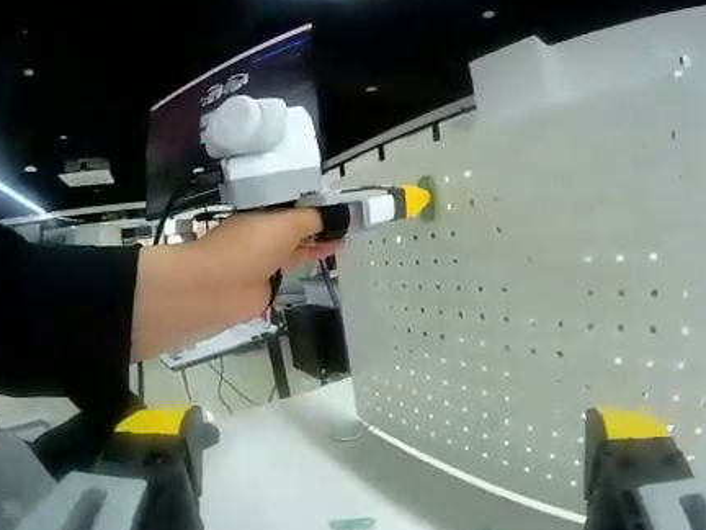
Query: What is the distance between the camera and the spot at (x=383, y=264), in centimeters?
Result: That's 40.2 cm.
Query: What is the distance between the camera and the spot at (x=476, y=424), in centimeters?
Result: That's 31.1 cm.
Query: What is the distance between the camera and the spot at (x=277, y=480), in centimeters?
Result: That's 37.5 cm.
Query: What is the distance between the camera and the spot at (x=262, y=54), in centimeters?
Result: That's 66.8 cm.
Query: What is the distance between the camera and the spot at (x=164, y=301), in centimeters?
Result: That's 18.9 cm.
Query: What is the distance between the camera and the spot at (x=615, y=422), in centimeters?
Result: That's 7.2 cm.
